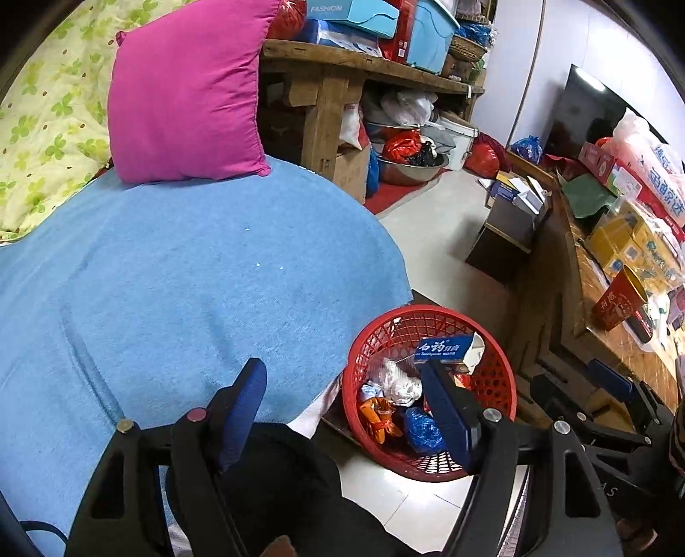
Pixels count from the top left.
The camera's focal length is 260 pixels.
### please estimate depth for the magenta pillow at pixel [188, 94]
Maybe 244 mm.

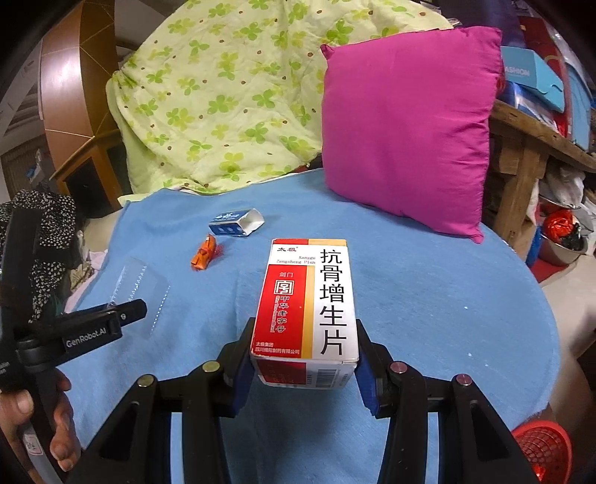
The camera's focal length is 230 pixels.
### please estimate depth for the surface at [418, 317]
Maybe 235 mm.

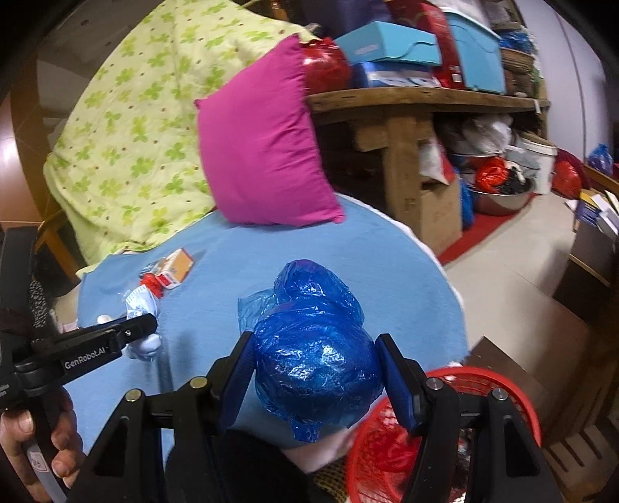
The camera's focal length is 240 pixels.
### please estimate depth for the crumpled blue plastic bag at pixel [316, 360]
Maybe 88 mm.

